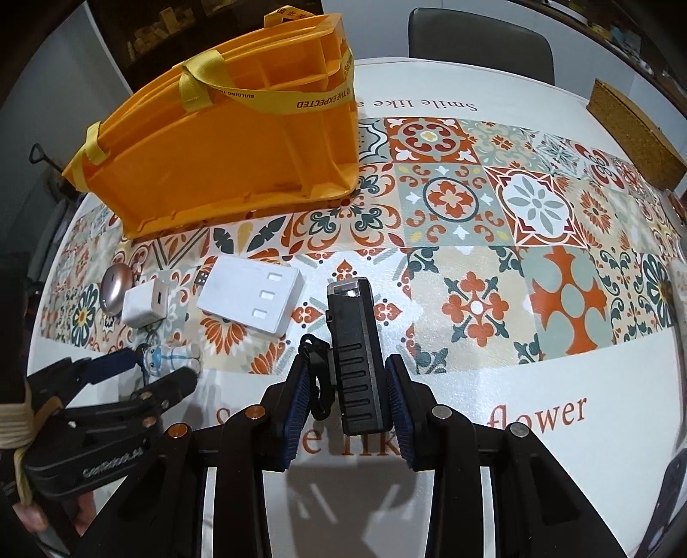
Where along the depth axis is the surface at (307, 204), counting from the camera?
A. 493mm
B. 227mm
B

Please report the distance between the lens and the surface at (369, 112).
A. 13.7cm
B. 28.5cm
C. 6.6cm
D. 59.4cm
B

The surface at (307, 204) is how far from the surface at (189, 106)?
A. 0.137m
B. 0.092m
A

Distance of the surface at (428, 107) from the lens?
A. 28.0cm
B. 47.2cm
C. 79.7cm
A

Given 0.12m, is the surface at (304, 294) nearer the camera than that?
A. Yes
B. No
B

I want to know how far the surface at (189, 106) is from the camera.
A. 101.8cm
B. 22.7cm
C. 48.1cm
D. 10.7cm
D

